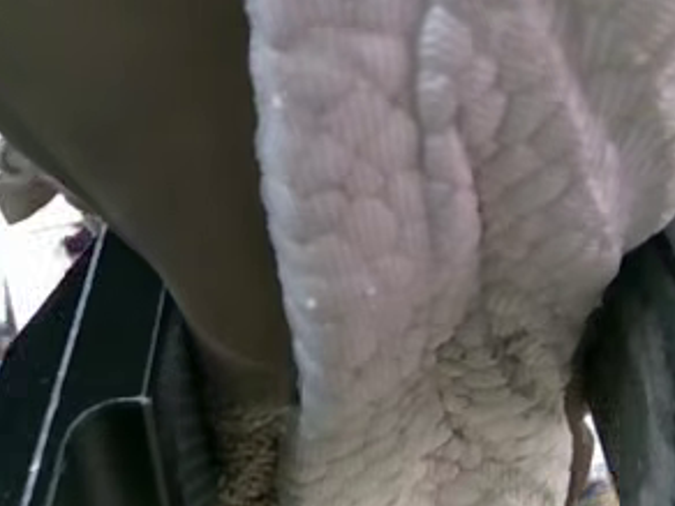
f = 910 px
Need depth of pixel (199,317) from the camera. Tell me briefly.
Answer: Around 0.069 m.
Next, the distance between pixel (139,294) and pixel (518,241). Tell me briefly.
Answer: Around 0.028 m.
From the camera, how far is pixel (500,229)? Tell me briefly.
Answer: About 0.065 m.
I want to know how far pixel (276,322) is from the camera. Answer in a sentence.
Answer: The depth is 0.070 m.
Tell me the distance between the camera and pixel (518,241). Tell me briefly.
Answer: Approximately 0.066 m.
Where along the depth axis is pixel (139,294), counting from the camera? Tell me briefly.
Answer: Around 0.069 m.
